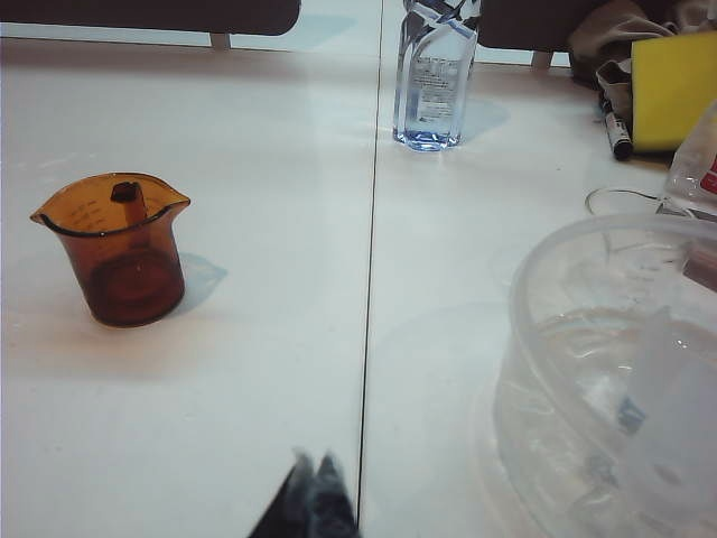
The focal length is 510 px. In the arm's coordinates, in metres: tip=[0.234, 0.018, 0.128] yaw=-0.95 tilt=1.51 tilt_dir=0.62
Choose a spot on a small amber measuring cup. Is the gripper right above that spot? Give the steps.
Small amber measuring cup: at (110, 219)
Where the gripper would land: below the picture
Error right in the picture ≈ -0.126 m
Error up in the picture ≈ 0.176 m
Picture right, in the arm's axes = (cos(yaw), sin(yaw)) = (cos(-0.95), sin(-0.95)) = (0.582, -0.813)
Picture up, in the arm's axes = (-sin(yaw), cos(yaw)) = (0.813, 0.582)
Move = error right × picture right + error up × picture up = -0.126 × (0.582, -0.813) + 0.176 × (0.813, 0.582) = (0.070, 0.205) m
New position = tip + move = (0.234, 0.018) + (0.070, 0.205) = (0.304, 0.223) m
Distance to move = √(0.070² + 0.205²) = 0.217 m
Lined up (within 0.02 m)? 0.217 ≥ 0.02, so no
